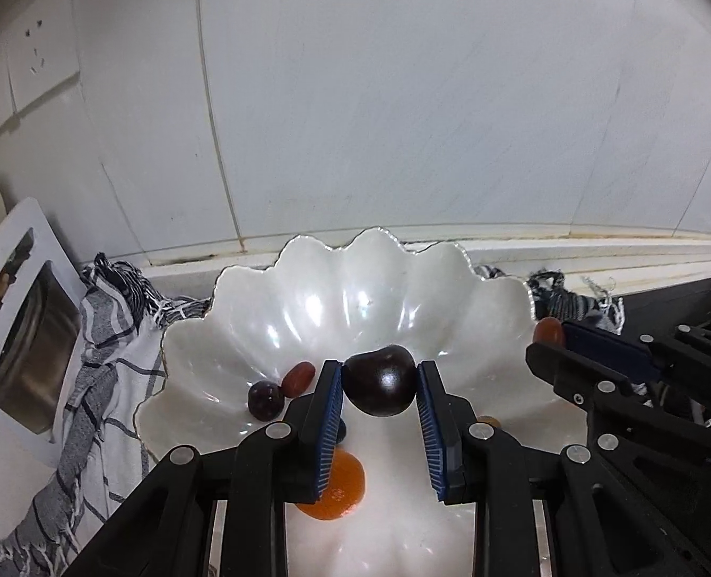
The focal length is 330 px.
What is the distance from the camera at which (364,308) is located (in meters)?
0.27

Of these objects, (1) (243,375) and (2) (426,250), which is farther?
(2) (426,250)

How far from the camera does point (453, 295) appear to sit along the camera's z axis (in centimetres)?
25.8

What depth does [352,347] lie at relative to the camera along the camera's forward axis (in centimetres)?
25.8

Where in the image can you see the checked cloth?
[90,378]

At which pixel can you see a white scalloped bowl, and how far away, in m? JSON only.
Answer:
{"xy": [361, 292], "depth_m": 0.268}

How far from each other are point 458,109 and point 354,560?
1.034ft

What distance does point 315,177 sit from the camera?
0.797ft

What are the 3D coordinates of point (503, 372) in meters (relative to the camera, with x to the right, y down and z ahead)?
(0.113, 0.065, 0.226)

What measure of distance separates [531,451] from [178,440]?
0.19 metres

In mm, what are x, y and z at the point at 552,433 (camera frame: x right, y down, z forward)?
(129, 98, 172)

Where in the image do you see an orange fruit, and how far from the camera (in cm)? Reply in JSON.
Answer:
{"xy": [338, 488], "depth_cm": 15.8}

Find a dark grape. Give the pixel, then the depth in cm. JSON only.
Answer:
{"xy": [265, 399], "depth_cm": 21.0}

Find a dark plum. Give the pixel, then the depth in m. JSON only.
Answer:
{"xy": [382, 387], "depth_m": 0.111}

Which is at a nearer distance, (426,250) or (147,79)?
(147,79)

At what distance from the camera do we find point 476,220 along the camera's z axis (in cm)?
28.7

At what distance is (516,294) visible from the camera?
0.23 meters

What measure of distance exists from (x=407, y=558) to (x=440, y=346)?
167 millimetres

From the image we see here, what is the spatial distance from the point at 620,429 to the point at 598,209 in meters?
0.32

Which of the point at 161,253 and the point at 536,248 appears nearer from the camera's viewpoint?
the point at 161,253

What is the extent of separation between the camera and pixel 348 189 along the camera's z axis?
254 millimetres

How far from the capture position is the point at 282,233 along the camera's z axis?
0.28 meters
